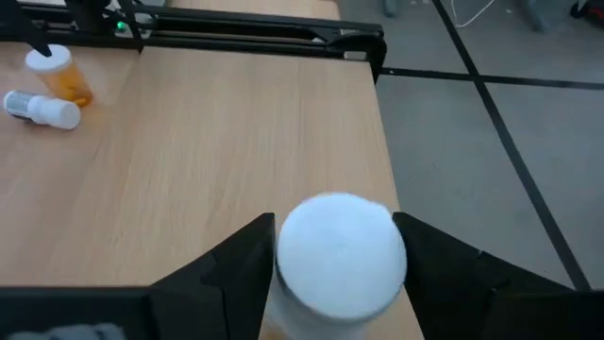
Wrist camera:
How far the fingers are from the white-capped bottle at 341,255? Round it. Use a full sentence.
The distance separating the white-capped bottle at 341,255 from the fingertips is 2 cm.
